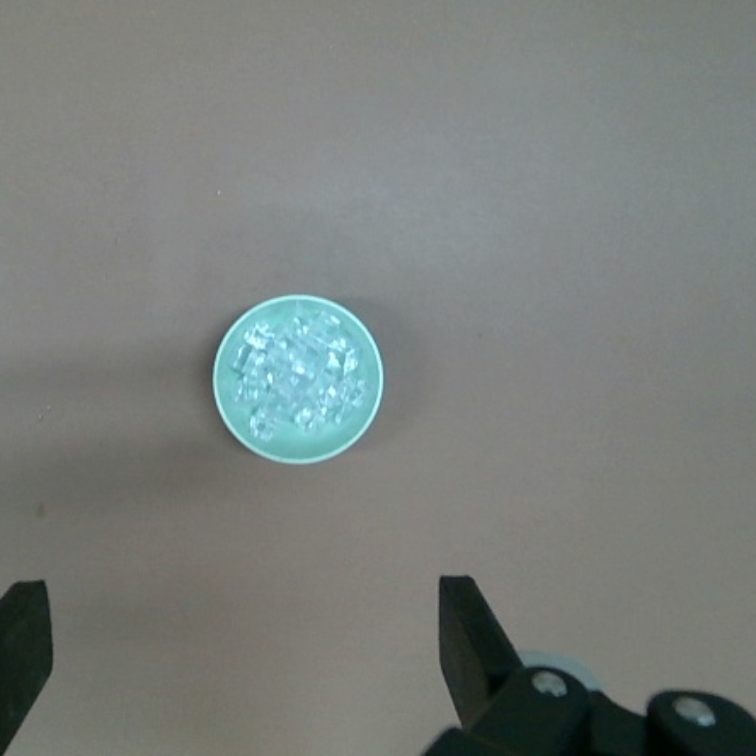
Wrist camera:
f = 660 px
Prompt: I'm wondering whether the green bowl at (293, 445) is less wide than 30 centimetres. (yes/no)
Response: Yes.

